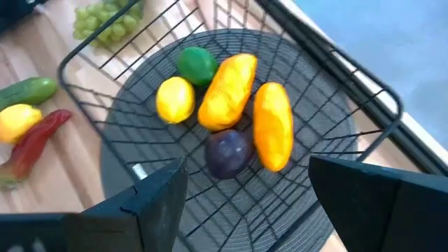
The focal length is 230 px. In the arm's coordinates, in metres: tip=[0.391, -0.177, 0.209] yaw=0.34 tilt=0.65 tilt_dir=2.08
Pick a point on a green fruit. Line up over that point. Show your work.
Green fruit: pixel (197, 62)
Where the gripper would land: (256, 183)
Offset right in the image ≈ -0.075 m
Offset up in the image ≈ 0.158 m
Image right, in the arm's axes = (cos(yaw), sin(yaw)) = (cos(0.34), sin(0.34)) = (0.943, 0.333)
Image up, in the arm's axes = (-sin(yaw), cos(yaw)) = (-0.333, 0.943)
Move = offset right × image right + offset up × image up = -0.075 × (0.943, 0.333) + 0.158 × (-0.333, 0.943) = (-0.123, 0.124) m
New position = tip + move = (0.391, -0.177) + (-0.123, 0.124) = (0.268, -0.053) m
Distance to move = √((-0.123)² + 0.124²) = 0.175 m
Lined up before moving (within 0.02 m)? 0.175 ≥ 0.02, so no
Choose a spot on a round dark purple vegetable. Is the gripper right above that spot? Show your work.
Round dark purple vegetable: pixel (229, 146)
Where the gripper would land: (256, 183)
Offset right in the image ≈ -0.030 m
Offset up in the image ≈ 0.039 m
Image right, in the arm's axes = (cos(yaw), sin(yaw)) = (cos(0.34), sin(0.34)) = (0.943, 0.333)
Image up, in the arm's axes = (-sin(yaw), cos(yaw)) = (-0.333, 0.943)
Move = offset right × image right + offset up × image up = -0.030 × (0.943, 0.333) + 0.039 × (-0.333, 0.943) = (-0.041, 0.027) m
New position = tip + move = (0.391, -0.177) + (-0.041, 0.027) = (0.350, -0.150) m
Distance to move = √((-0.041)² + 0.027²) = 0.049 m
Lined up (within 0.02 m)? 0.049 ≥ 0.02, so no
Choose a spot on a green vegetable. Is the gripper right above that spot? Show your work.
Green vegetable: pixel (33, 90)
Where the gripper would land: (256, 183)
Offset right in the image ≈ -0.338 m
Offset up in the image ≈ 0.136 m
Image right, in the arm's axes = (cos(yaw), sin(yaw)) = (cos(0.34), sin(0.34)) = (0.943, 0.333)
Image up, in the arm's axes = (-sin(yaw), cos(yaw)) = (-0.333, 0.943)
Move = offset right × image right + offset up × image up = -0.338 × (0.943, 0.333) + 0.136 × (-0.333, 0.943) = (-0.364, 0.016) m
New position = tip + move = (0.391, -0.177) + (-0.364, 0.016) = (0.027, -0.161) m
Distance to move = √((-0.364)² + 0.016²) = 0.364 m
Lined up (within 0.02 m)? 0.364 ≥ 0.02, so no
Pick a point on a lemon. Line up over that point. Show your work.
Lemon: pixel (175, 96)
Where the gripper would land: (256, 183)
Offset right in the image ≈ -0.103 m
Offset up in the image ≈ 0.110 m
Image right, in the arm's axes = (cos(yaw), sin(yaw)) = (cos(0.34), sin(0.34)) = (0.943, 0.333)
Image up, in the arm's axes = (-sin(yaw), cos(yaw)) = (-0.333, 0.943)
Move = offset right × image right + offset up × image up = -0.103 × (0.943, 0.333) + 0.110 × (-0.333, 0.943) = (-0.134, 0.069) m
New position = tip + move = (0.391, -0.177) + (-0.134, 0.069) = (0.257, -0.108) m
Distance to move = √((-0.134)² + 0.069²) = 0.151 m
Lined up before moving (within 0.02 m)? 0.151 ≥ 0.02, so no
